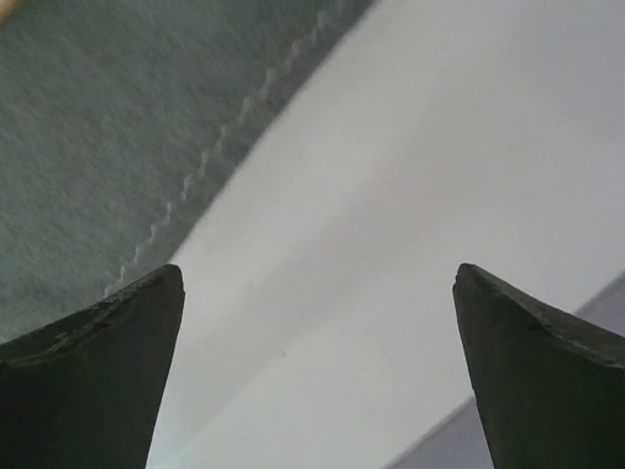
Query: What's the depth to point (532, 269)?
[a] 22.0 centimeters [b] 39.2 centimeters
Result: b
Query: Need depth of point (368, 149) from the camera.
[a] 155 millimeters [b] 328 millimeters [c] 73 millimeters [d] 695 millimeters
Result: b
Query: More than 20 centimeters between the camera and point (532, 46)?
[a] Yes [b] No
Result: a
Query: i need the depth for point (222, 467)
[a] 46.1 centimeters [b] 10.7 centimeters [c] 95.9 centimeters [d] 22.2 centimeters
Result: a
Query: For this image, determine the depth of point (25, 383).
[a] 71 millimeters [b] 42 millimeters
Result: a
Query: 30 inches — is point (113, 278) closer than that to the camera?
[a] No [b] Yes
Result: b
